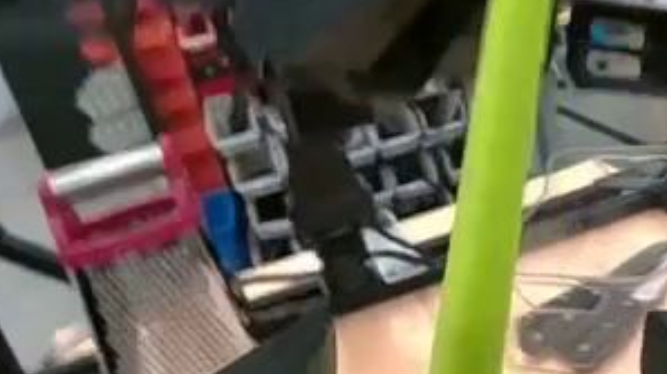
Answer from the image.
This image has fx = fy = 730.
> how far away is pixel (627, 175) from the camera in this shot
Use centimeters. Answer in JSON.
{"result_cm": 84.9}
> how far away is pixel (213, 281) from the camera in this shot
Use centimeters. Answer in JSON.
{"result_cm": 63.1}
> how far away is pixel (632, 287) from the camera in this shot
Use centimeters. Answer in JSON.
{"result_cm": 64.2}
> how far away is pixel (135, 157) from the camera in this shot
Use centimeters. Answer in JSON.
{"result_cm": 61.4}
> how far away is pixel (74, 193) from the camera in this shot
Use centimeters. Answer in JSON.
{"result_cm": 61.1}
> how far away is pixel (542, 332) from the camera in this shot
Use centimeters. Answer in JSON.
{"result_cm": 62.8}
